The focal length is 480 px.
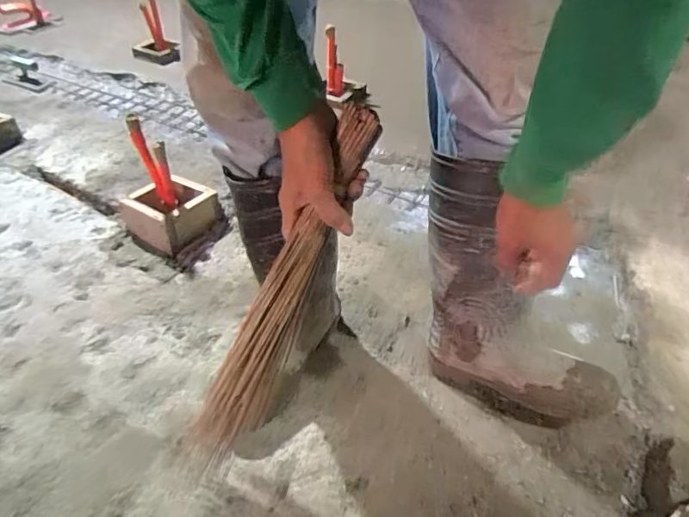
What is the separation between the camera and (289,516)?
637mm

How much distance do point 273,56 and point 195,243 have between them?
702 millimetres

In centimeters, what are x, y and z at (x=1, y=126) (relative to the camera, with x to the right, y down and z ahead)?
(-98.6, -38.0, 139.0)

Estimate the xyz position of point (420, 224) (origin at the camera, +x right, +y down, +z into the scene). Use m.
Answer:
(0.173, -0.077, 1.097)

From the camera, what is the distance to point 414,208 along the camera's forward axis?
44.86 inches

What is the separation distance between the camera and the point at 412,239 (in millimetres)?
1071

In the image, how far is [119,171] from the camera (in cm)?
129.2

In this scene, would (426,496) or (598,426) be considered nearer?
(426,496)

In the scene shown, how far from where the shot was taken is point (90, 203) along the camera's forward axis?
46.81 inches

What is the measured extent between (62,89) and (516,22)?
1694mm

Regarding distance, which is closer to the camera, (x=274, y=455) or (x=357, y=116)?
(x=357, y=116)

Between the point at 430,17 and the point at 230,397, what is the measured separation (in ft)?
1.574

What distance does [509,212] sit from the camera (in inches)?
19.25

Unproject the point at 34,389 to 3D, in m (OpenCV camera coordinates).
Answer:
(-0.501, 0.210, 0.780)

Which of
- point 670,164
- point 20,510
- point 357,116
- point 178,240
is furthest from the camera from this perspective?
point 670,164

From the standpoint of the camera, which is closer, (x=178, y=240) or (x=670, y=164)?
(x=178, y=240)

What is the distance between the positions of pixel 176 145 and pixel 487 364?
1.066 meters

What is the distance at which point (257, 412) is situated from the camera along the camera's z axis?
0.589 m

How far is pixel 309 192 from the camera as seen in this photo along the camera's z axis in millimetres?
464

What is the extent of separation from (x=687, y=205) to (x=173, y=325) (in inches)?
45.66

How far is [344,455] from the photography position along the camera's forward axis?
2.286ft

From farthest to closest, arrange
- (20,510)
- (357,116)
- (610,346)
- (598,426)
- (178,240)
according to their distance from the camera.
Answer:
1. (178,240)
2. (610,346)
3. (598,426)
4. (20,510)
5. (357,116)

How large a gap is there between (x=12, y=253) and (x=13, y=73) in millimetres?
1131
